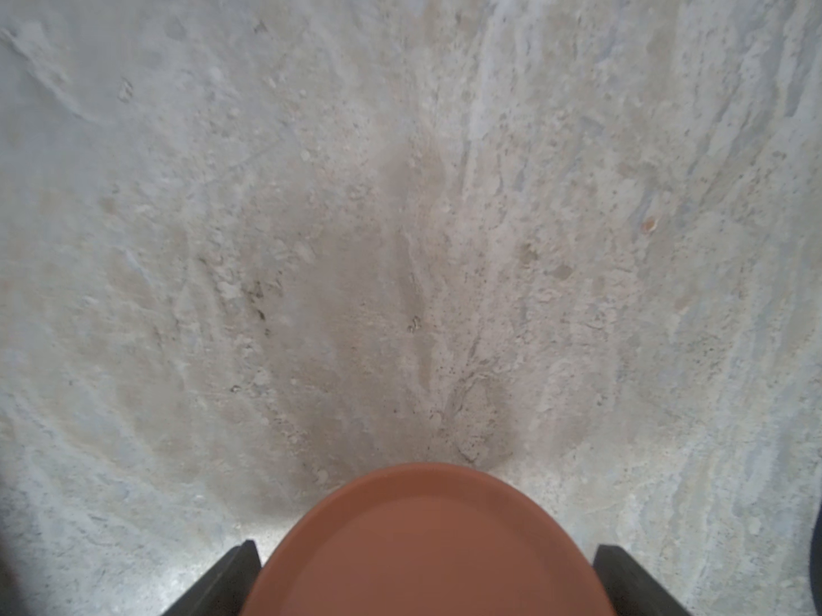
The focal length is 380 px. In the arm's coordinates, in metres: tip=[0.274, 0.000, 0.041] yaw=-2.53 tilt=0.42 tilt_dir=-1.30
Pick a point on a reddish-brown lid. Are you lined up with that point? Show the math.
Reddish-brown lid: at (427, 573)
Spot straight below the gripper: (425, 563)
Gap right in the image ≈ -0.003 m
Gap up in the image ≈ 0.010 m (measured in the arm's xy plane; from this camera angle, the point appears below the landing spot)
Image right, in the arm's axes = (cos(yaw), sin(yaw)) = (cos(-2.53), sin(-2.53)) = (-0.819, -0.574)
Image up, in the arm's axes = (-sin(yaw), cos(yaw)) = (0.574, -0.819)
Move = gap right × image right + gap up × image up = -0.003 × (-0.819, -0.574) + 0.010 × (0.574, -0.819) = (0.008, -0.006) m
Goal = tip + move = (0.274, 0.000) + (0.008, -0.006) = (0.282, -0.006) m
Length of the move = √(0.008² + (-0.006)²) = 0.010 m
Lined up (within 0.02 m)? 0.010 < 0.02, so yes
